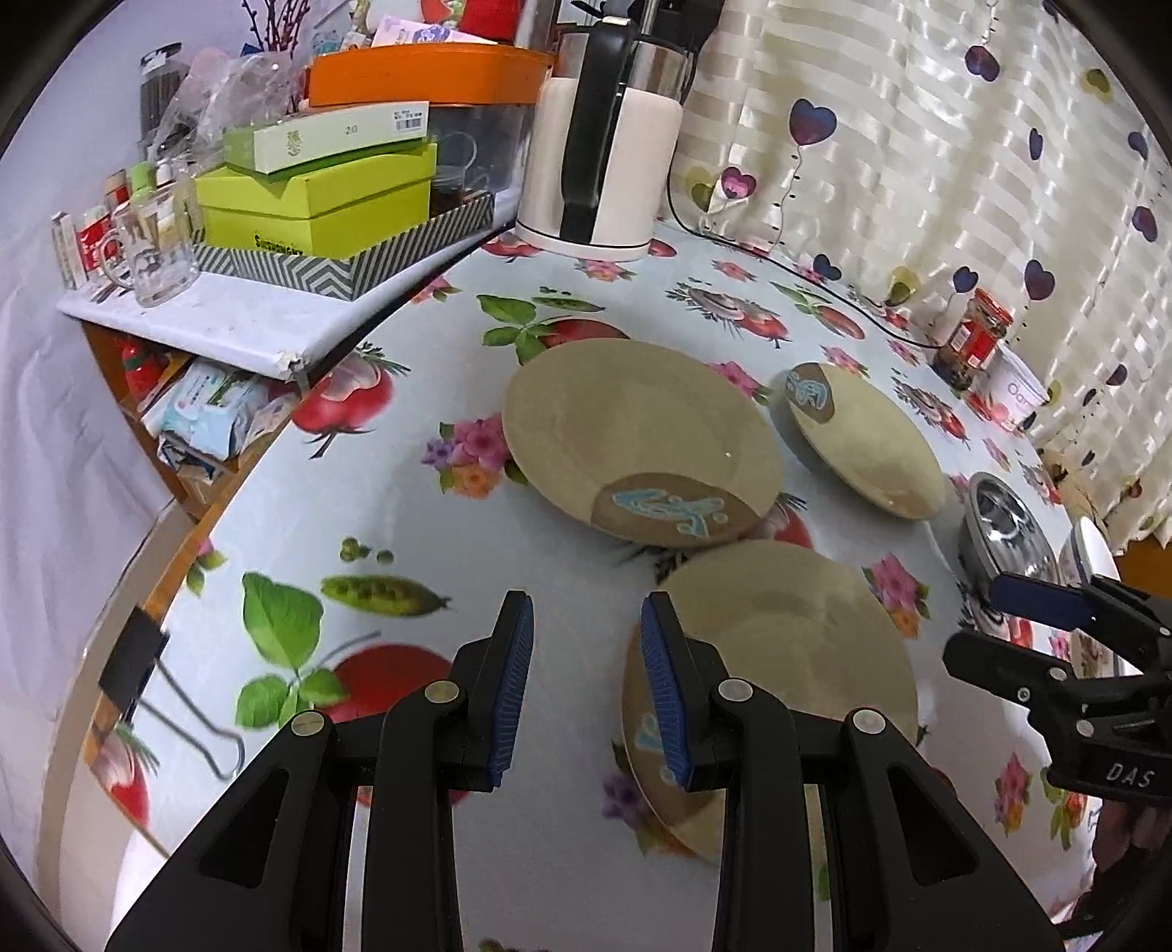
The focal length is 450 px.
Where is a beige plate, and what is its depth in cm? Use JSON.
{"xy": [628, 434], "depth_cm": 23.4}
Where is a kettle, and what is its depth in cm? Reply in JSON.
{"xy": [608, 117], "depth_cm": 24.7}
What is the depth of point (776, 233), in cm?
50.2
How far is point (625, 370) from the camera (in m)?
0.259
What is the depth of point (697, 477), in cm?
22.4
